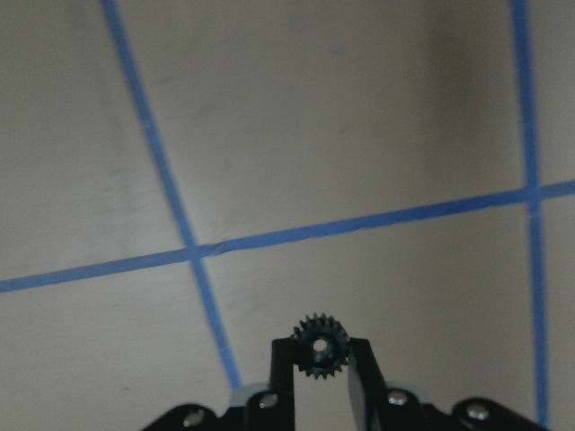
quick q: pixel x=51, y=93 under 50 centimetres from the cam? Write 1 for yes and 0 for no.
1
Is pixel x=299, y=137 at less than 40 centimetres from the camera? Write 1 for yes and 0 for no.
1
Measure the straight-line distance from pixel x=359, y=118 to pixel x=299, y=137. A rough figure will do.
The actual distance between pixel x=359, y=118 and pixel x=299, y=137 is close to 4 centimetres.
